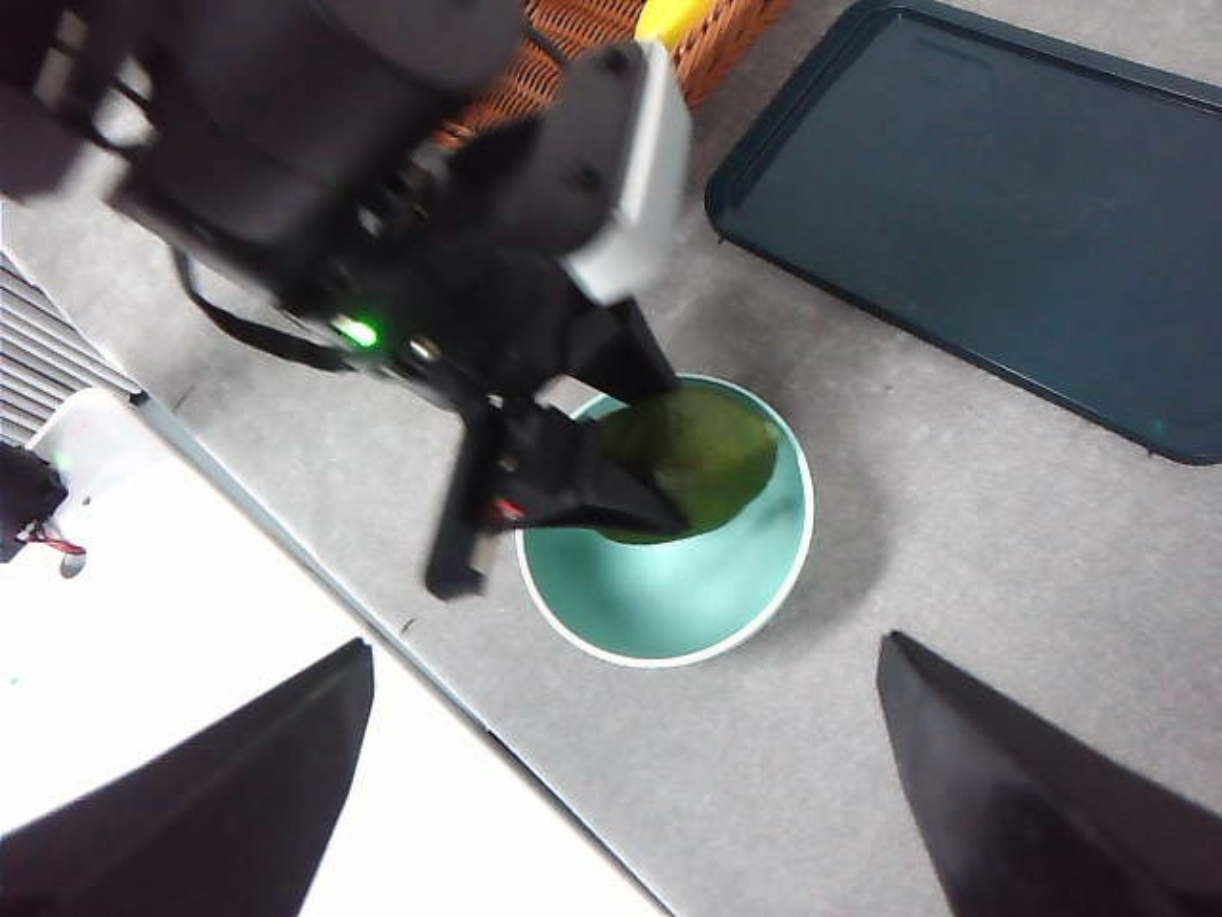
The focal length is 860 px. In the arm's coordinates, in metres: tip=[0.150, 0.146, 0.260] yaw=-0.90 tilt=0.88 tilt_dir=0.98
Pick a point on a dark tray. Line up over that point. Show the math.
Dark tray: pixel (999, 186)
Spot straight below the gripper: (845, 801)
Error right in the image ≈ 0.099 m
Error up in the image ≈ 0.262 m
Image right, in the arm's axes = (cos(yaw), sin(yaw)) = (cos(-0.90), sin(-0.90)) = (0.622, -0.783)
Image up, in the arm's axes = (-sin(yaw), cos(yaw)) = (0.783, 0.622)
Move = error right × image right + error up × image up = 0.099 × (0.622, -0.783) + 0.262 × (0.783, 0.622) = (0.267, 0.085) m
New position = tip + move = (0.150, 0.146) + (0.267, 0.085) = (0.417, 0.231) m
Length of the move = √(0.267² + 0.085²) = 0.280 m
Lined up to begin with (within 0.02 m)? 0.280 ≥ 0.02, so no
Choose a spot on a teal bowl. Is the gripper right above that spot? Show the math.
Teal bowl: pixel (676, 602)
Spot straight below the gripper: (845, 801)
Error right in the image ≈ -0.059 m
Error up in the image ≈ 0.078 m
Image right, in the arm's axes = (cos(yaw), sin(yaw)) = (cos(-0.90), sin(-0.90)) = (0.622, -0.783)
Image up, in the arm's axes = (-sin(yaw), cos(yaw)) = (0.783, 0.622)
Move = error right × image right + error up × image up = -0.059 × (0.622, -0.783) + 0.078 × (0.783, 0.622) = (0.024, 0.095) m
New position = tip + move = (0.150, 0.146) + (0.024, 0.095) = (0.174, 0.241) m
Length of the move = √(0.024² + 0.095²) = 0.098 m
Lined up (within 0.02 m)? 0.098 ≥ 0.02, so no
